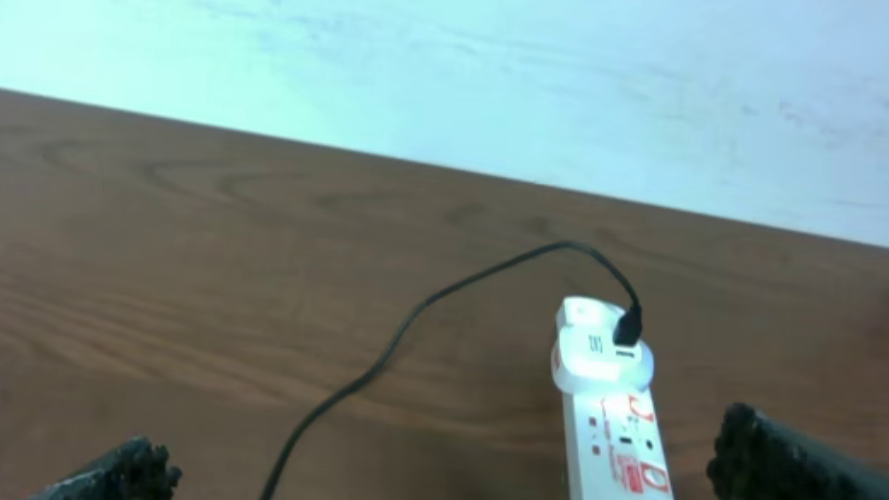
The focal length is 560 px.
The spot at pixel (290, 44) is 11.4 centimetres above the tabletop.
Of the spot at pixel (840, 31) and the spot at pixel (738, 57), the spot at pixel (738, 57) is lower.
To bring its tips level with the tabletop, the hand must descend 26.6 centimetres.
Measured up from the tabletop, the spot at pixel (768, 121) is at 12.3 centimetres.
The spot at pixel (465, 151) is 2.4 centimetres above the tabletop.
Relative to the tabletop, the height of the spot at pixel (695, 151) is 7.6 centimetres.
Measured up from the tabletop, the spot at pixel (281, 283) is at 0.0 centimetres.
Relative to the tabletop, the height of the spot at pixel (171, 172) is 0.0 centimetres.
